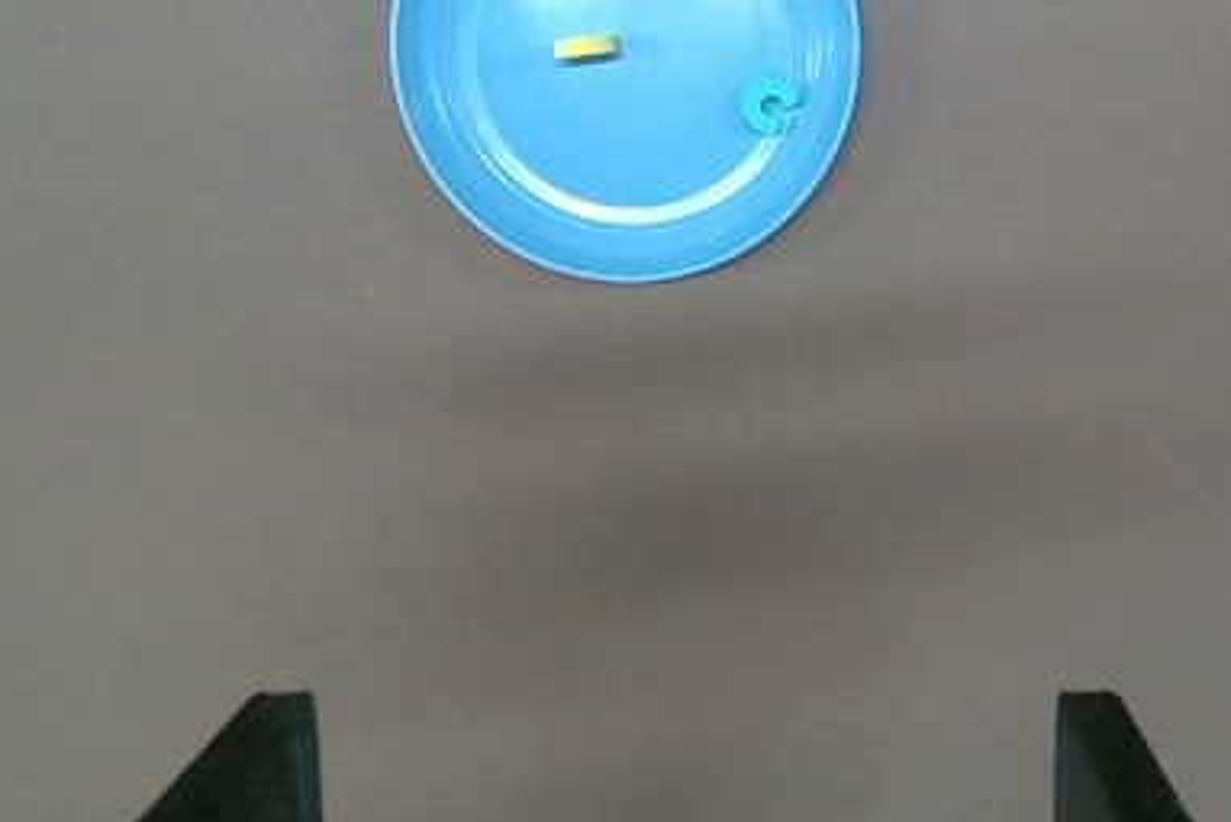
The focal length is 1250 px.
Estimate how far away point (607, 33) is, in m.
0.540
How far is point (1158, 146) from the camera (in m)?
0.561
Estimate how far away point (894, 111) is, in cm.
55.5
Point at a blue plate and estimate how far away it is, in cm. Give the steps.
Location: (620, 24)
Edge pixels: (391, 46), (858, 46)
Apparent size = 858 - 391 = 467 px
Real size ≈ 19.6 cm
Distance = focal length · real size / apparent size = 1250 · 19.6 / 467 = 52.5 cm
